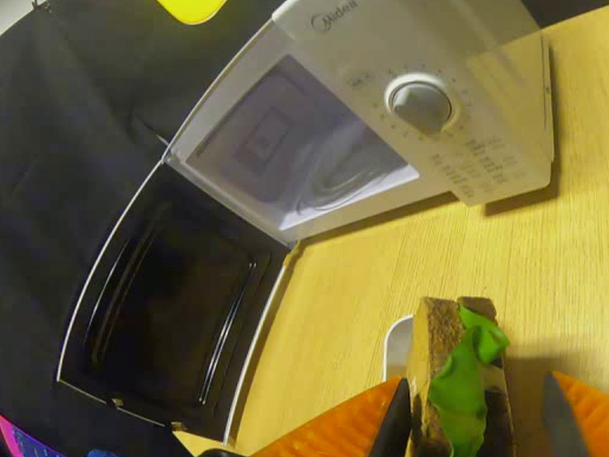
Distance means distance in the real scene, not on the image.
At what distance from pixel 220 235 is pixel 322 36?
14.11 inches

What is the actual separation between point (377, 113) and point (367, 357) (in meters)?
0.240

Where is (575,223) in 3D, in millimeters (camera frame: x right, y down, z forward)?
(193, -4, 229)

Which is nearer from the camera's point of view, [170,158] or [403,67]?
[403,67]

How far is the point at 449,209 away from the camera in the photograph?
14.39 inches

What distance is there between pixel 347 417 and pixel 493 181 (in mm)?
242

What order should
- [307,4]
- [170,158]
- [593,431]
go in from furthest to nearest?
[170,158]
[307,4]
[593,431]

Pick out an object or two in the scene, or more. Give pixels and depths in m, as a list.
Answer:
- bright green leaf (459,430): 0.103 m
- round dial (421,104): 0.230 m

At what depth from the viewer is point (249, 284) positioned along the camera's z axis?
1.750 ft

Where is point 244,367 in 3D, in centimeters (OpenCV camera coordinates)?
(-9.4, 20.3, 48.5)

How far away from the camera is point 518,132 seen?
22.9 cm

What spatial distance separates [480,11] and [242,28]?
687mm

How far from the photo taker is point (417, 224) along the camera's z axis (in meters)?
0.395

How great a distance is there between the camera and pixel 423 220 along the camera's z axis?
390mm

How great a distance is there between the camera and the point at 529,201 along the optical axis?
281mm

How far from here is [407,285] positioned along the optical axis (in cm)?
34.9

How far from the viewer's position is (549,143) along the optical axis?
10.26 inches

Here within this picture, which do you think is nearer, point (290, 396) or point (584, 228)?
point (584, 228)
